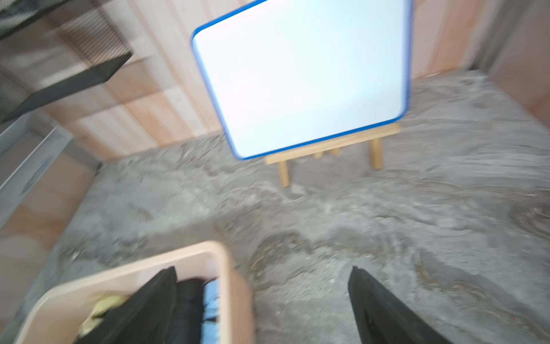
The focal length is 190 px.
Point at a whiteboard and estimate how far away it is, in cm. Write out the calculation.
Pixel: (304, 80)
Edge pixels: (208, 90), (410, 40)
Apparent size = √((410 - 208)² + (90 - 40)²) = 208 px
Actual size ≈ 30.4 cm
Distance = focal length · actual size / apparent size = 190 · 30.4 / 208 = 27.8 cm
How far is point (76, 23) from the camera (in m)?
0.429
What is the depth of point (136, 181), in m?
0.607
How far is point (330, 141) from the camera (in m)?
0.334
